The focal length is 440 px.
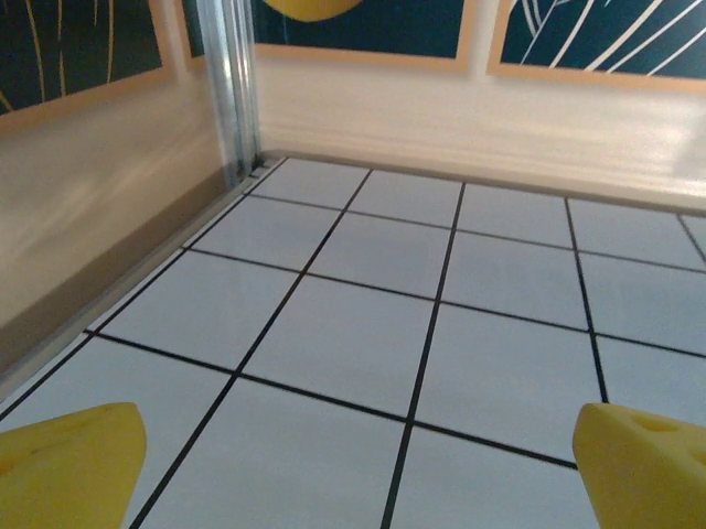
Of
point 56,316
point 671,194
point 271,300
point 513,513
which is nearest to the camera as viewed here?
point 513,513

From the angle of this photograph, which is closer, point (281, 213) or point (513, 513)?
point (513, 513)

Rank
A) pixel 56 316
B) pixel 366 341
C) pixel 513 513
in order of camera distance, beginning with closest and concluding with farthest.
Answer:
pixel 513 513, pixel 366 341, pixel 56 316

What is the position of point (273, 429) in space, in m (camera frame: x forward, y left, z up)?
(0.218, 0.039, -0.081)

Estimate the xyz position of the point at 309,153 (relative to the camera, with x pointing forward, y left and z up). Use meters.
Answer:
(0.517, 0.049, 0.134)

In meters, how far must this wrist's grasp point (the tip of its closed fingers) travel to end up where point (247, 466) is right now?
0.13

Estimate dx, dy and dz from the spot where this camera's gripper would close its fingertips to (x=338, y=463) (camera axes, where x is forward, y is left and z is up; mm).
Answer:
(110, 7, -58)

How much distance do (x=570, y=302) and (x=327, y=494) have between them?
0.21 meters

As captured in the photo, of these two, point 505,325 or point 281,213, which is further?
point 281,213

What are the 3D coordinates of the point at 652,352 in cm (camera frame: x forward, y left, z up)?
(26.6, -18.5, -5.2)

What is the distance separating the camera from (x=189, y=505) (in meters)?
0.19

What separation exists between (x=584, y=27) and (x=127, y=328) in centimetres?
43.9

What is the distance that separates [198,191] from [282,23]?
0.20m

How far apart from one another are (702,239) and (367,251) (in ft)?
0.96

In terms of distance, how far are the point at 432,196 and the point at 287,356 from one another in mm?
242

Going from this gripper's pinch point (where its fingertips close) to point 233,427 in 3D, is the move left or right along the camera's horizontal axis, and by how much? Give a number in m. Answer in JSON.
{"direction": "left", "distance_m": 0.061}

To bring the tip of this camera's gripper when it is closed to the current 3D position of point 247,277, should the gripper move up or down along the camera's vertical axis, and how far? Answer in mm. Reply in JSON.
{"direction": "up", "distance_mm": 27}

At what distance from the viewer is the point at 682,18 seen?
1.170 feet

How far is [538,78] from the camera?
0.41m

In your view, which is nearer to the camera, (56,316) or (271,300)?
(271,300)

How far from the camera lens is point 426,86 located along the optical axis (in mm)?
441

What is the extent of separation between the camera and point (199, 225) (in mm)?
383

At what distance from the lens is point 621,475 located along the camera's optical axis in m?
0.08

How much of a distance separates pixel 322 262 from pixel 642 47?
0.33m

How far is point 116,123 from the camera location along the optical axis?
35.7 centimetres

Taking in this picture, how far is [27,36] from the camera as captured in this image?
278 mm

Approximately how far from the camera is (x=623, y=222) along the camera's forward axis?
395 mm
